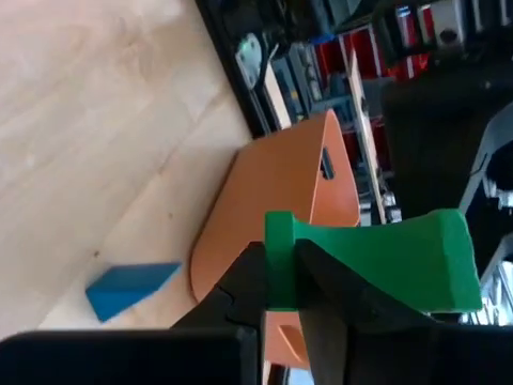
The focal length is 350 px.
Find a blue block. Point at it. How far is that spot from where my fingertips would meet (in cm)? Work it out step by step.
Where the fingertips would meet: at (274, 253), depth: about 10.9 cm
Blue block: at (128, 282), depth: about 21.2 cm
Ahead = object depth - fingertip depth = 21.2 - 10.9 = 10.3 cm
Right of the fingertips: about -8.0 cm
Down from the fingertips: about 3.6 cm
Total distance = sqrt(ahead^2 + right^2 + down^2) = sqrt(10.3^2 + (-8.0)^2 + 3.6^2) = 13.5 cm
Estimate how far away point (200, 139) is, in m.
0.374
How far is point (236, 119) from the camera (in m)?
0.466
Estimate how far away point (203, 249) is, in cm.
31.2
